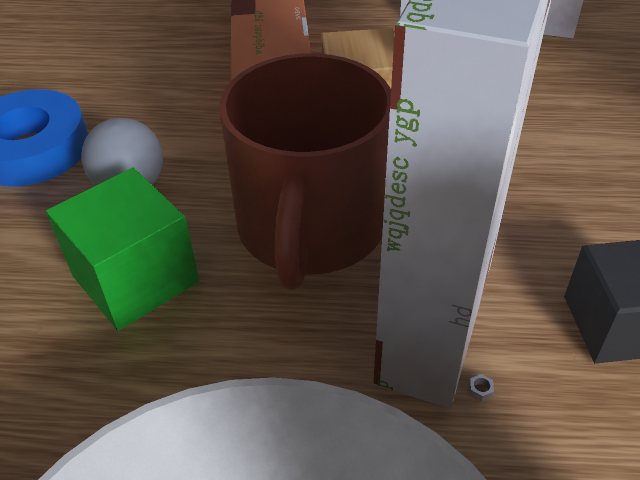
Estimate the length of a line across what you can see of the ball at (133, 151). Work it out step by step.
True span ≈ 4.0 cm
Edge pixels: (82, 152), (161, 151)
Apparent span = √((161 − 82)² + (152 − 151)²) = 79 px
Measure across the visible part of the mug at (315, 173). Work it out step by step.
True span ≈ 10.9 cm
Edge pixels: (298, 54), (330, 271)
Apparent span = √((330 − 298)² + (271 − 54)²) = 219 px
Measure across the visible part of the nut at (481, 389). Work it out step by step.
True span ≈ 1.2 cm
Edge pixels: (481, 374), (481, 401)
Apparent span = 401 − 374 = 27 px
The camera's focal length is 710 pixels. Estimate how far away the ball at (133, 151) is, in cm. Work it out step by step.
Depth = focal length × true span / apparent span = 710 × 4.0 / 79 = 35.9 cm
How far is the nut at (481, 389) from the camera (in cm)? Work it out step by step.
Depth = focal length × true span / apparent span = 710 × 1.2 / 27 = 31.6 cm
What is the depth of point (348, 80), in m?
0.357
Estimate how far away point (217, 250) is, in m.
0.368
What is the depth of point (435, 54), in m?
0.187
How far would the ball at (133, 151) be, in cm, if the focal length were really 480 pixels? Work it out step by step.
Depth = focal length × true span / apparent span = 480 × 4.0 / 79 = 24.3 cm
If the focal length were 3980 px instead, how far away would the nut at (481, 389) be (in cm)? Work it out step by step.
Depth = focal length × true span / apparent span = 3980 × 1.2 / 27 = 176.9 cm
